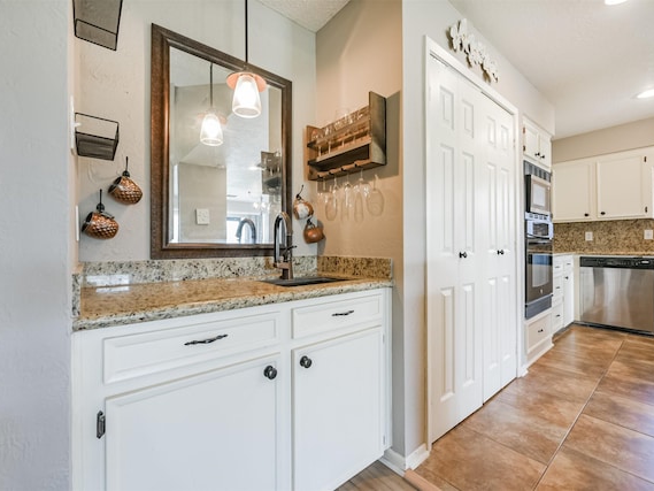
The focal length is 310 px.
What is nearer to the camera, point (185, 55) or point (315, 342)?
point (315, 342)

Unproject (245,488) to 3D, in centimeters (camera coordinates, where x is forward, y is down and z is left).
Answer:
(104, 83, 28)

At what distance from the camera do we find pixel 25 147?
66 centimetres

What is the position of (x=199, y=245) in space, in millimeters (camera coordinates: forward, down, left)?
(1537, 0, 648)

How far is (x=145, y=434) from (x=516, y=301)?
8.43 ft

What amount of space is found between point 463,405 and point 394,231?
1211 mm

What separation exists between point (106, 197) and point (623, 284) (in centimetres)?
506

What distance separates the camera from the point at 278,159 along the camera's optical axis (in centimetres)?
184

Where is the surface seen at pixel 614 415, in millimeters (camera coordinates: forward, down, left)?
(1956, 1047, -1765)

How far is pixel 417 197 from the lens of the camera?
156 centimetres

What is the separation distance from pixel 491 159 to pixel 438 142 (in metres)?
0.71

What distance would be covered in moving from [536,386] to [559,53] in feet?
8.22

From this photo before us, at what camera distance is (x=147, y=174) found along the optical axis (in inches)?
54.9

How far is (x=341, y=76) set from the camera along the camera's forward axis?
1.83 m

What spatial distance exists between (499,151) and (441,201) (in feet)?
3.07

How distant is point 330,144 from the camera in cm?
177

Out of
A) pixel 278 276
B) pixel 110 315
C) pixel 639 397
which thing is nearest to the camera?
pixel 110 315

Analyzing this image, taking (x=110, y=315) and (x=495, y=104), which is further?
(x=495, y=104)

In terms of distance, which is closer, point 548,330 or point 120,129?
point 120,129

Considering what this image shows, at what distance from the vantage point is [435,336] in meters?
1.67

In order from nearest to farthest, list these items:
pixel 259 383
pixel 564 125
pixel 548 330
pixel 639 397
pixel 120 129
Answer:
pixel 259 383 → pixel 120 129 → pixel 639 397 → pixel 548 330 → pixel 564 125

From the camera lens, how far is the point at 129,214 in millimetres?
1340

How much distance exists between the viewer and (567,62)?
2508 millimetres
